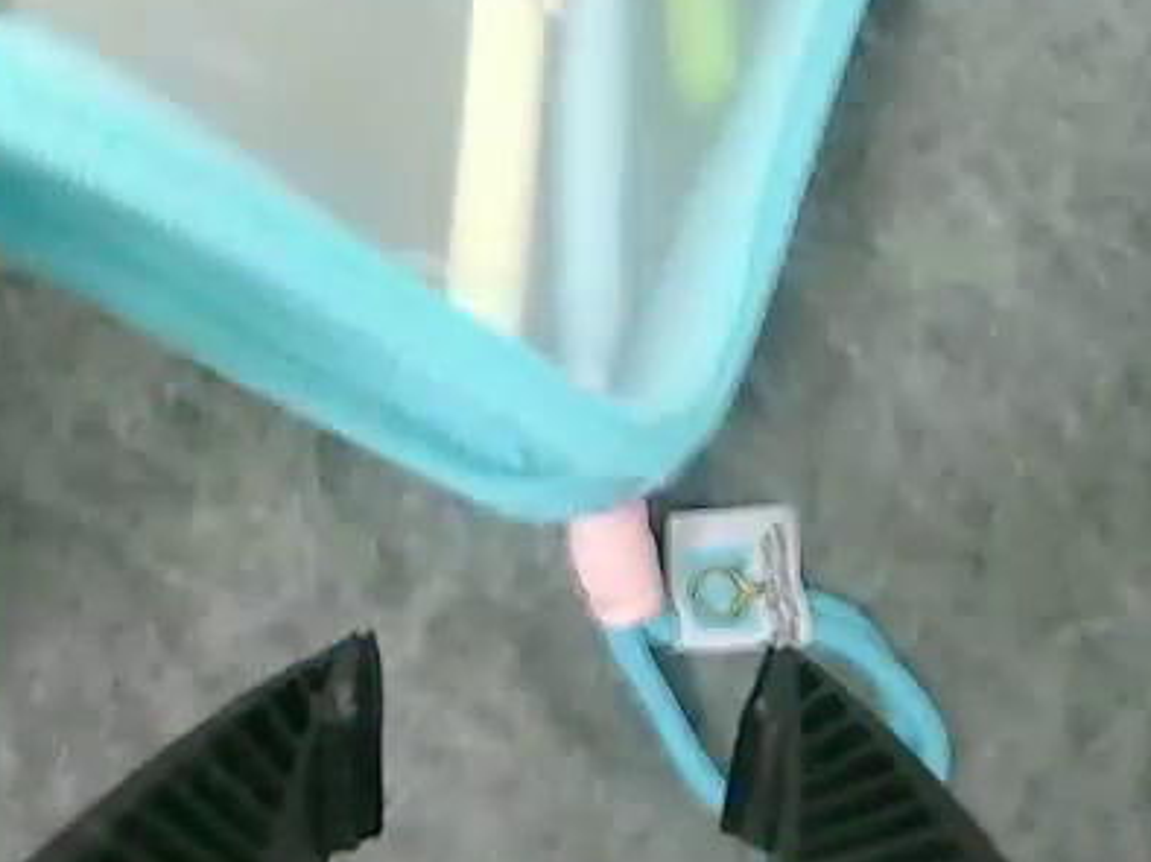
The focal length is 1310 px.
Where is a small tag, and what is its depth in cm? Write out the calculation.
Position in the image: (737, 577)
Opposite edges: (731, 508), (743, 651)
Span in the image = √((743 - 731)² + (651 - 508)²) = 144 px
Actual span ≈ 3.0 cm
Depth = focal length × actual span / span in the image = 1310 × 3.0 / 144 = 27.3 cm
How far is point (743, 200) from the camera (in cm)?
22.6
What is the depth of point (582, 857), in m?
0.280
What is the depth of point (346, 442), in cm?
26.6
